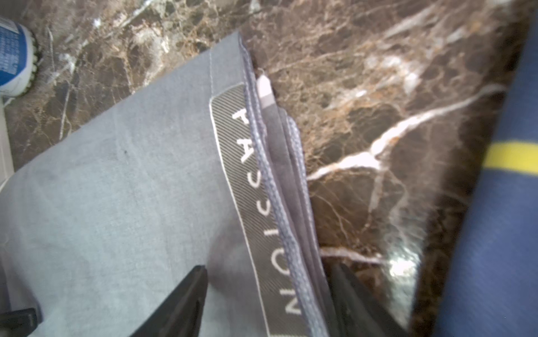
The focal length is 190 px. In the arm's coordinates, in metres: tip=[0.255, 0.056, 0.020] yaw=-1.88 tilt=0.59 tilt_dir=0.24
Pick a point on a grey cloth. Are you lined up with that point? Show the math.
Grey cloth: pixel (116, 204)
Going straight down, the gripper lands at: (276, 264)
Error right in the picture ≈ -0.094 m
Error up in the picture ≈ 0.031 m
Picture right, in the arm's axes = (cos(yaw), sin(yaw)) = (cos(-1.88), sin(-1.88)) = (-0.304, -0.953)
Picture up, in the arm's axes = (-sin(yaw), cos(yaw)) = (0.953, -0.304)
Move = error right × picture right + error up × picture up = -0.094 × (-0.304, -0.953) + 0.031 × (0.953, -0.304) = (0.058, 0.080) m
Goal = tip + move = (0.255, 0.056) + (0.058, 0.080) = (0.313, 0.136) m
Length of the move = √(0.058² + 0.080²) = 0.099 m
Lined up (within 0.02 m)? 0.099 ≥ 0.02, so no
